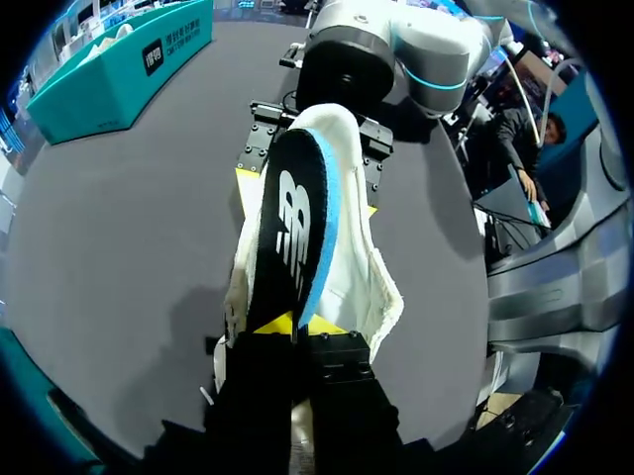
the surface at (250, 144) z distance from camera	15.4 centimeters
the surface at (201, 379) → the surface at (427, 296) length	26.6 centimeters
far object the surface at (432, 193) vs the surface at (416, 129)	the surface at (416, 129)
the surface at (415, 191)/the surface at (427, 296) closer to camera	the surface at (427, 296)
